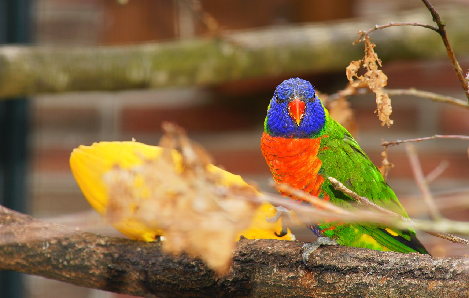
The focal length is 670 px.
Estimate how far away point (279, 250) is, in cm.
42.4
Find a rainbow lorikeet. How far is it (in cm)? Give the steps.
Position in the image: (322, 158)
Edge pixels: (273, 95), (397, 251)
Size in the image = sqrt((397 - 273)^2 + (251 - 95)^2) = 199 px
Actual size: about 14.0 cm
Depth = focal length * actual size / size in the image = 670 * 14.0 / 199 = 47.1 cm
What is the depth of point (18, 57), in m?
0.569
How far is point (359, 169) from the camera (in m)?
0.466
